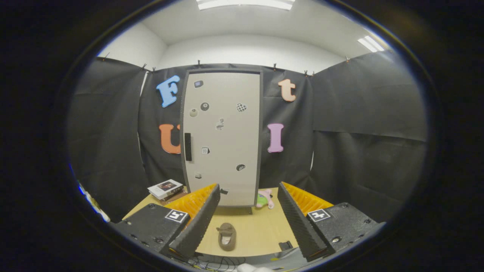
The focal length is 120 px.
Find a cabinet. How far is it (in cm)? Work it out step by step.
Pixel: (223, 139)
Endpoints: (182, 135), (259, 138)
Size in the image = sqrt((259 - 182)^2 + (138 - 135)^2) = 77 px
Actual size: about 35.6 cm
Depth = focal length * actual size / size in the image = 120 * 35.6 / 77 = 55.5 cm
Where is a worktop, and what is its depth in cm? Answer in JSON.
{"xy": [261, 230], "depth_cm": 48.6}
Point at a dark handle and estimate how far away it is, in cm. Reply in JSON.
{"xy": [187, 147], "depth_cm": 52.9}
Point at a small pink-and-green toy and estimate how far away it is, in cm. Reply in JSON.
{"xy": [264, 199], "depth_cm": 76.5}
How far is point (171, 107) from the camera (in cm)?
102.8
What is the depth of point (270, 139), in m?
1.16
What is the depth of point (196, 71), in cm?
49.1
